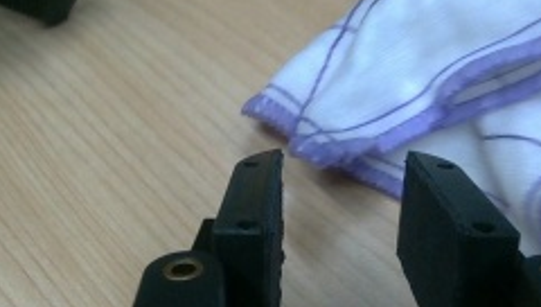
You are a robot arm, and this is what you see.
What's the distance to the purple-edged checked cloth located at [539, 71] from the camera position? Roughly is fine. 14cm
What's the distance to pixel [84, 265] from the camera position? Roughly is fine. 14cm
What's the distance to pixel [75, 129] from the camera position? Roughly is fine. 17cm
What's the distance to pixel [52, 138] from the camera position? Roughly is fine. 17cm
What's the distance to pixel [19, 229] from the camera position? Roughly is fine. 15cm
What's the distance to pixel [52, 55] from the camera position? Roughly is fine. 19cm
